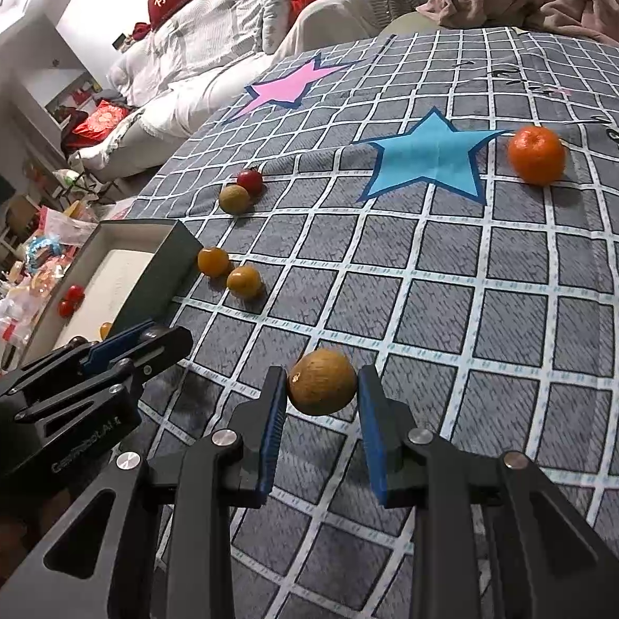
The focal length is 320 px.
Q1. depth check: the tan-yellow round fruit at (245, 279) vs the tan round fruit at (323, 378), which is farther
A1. tan-yellow round fruit

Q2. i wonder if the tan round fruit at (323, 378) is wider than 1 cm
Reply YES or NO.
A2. YES.

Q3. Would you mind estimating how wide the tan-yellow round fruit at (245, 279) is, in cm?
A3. 2.2

